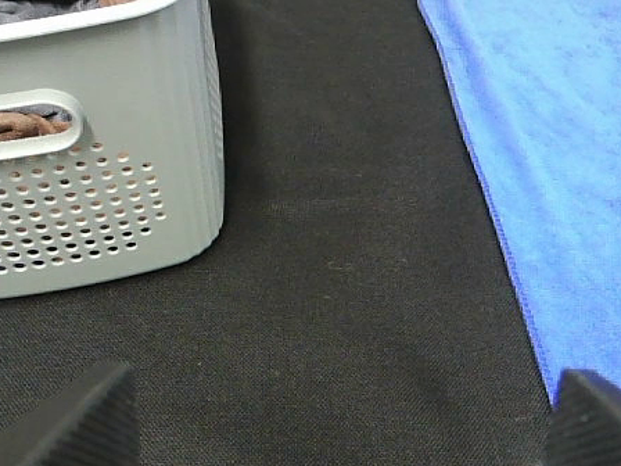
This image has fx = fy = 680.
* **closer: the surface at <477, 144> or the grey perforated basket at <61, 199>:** The grey perforated basket at <61, 199>.
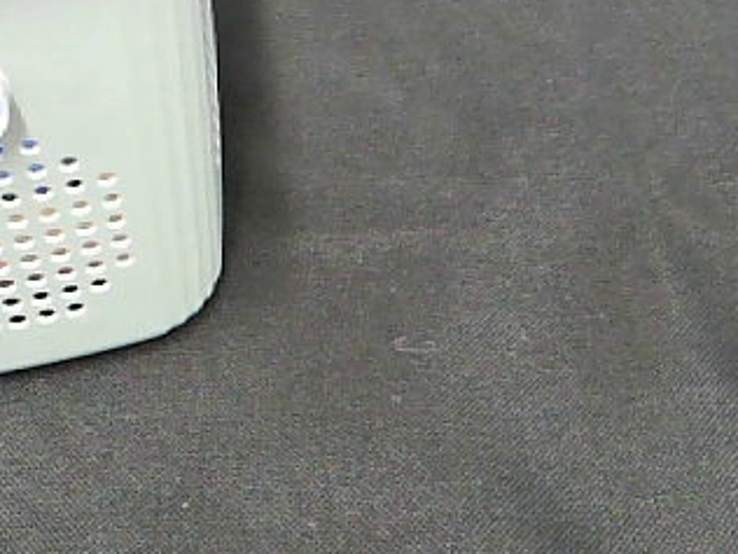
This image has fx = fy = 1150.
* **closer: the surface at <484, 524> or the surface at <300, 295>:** The surface at <484, 524>.
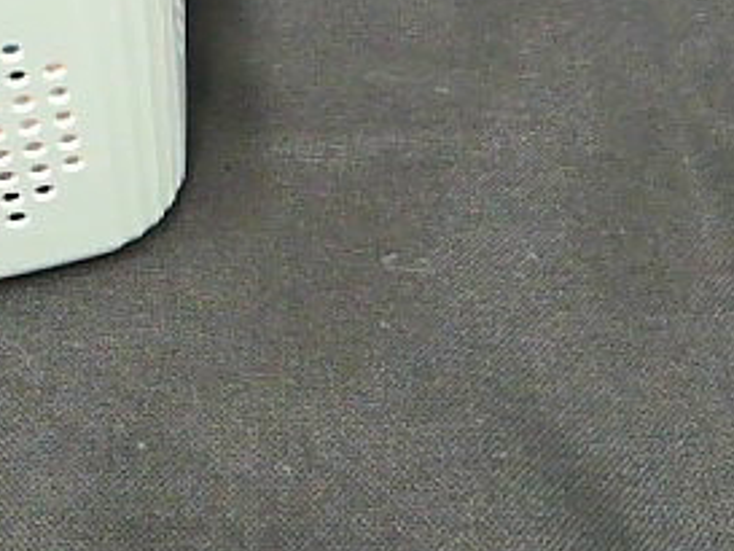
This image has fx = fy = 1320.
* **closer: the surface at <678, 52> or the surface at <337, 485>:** The surface at <337, 485>.
